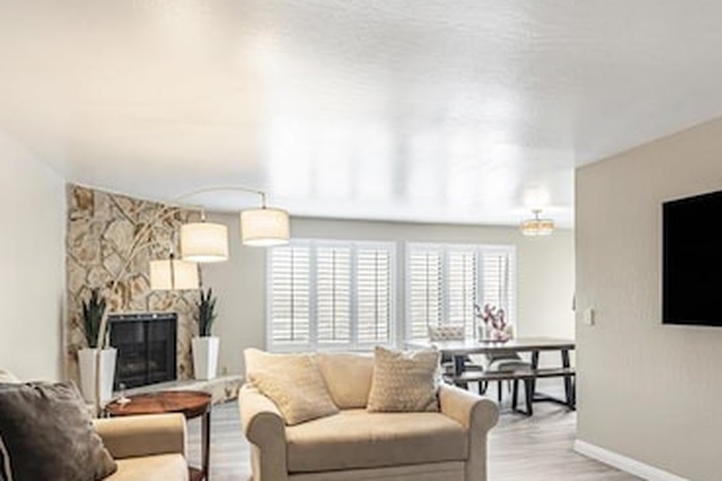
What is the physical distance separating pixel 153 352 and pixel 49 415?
12.2 feet

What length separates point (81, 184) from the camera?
4.91 meters

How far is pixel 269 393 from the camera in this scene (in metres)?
3.13

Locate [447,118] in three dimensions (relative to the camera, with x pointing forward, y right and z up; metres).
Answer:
(3.18, 0.50, 0.70)

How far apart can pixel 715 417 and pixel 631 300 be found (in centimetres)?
92

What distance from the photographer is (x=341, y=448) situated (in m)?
2.79

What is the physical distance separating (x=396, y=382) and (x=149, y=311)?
3.32 metres

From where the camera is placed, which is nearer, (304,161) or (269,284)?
(304,161)

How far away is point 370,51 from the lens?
2.33 metres

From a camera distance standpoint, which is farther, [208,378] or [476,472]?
[208,378]

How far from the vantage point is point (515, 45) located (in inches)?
90.7

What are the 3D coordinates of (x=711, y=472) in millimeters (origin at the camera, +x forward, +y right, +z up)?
(3025, 2099, -1401)

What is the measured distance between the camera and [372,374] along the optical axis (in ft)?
11.6

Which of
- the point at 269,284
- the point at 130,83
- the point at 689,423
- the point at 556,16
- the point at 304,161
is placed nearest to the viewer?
the point at 556,16

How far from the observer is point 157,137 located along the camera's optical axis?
11.5 feet

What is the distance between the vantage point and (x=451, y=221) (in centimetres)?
731

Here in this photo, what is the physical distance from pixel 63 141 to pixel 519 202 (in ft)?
14.2

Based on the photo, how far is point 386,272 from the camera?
717 cm

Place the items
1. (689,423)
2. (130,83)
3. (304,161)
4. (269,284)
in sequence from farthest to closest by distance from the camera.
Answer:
1. (269,284)
2. (304,161)
3. (689,423)
4. (130,83)

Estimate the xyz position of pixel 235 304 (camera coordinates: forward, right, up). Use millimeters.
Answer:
(6418, -1565, -820)

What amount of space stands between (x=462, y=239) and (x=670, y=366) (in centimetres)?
430

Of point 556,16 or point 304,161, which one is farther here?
point 304,161

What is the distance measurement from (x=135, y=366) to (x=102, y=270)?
1050mm
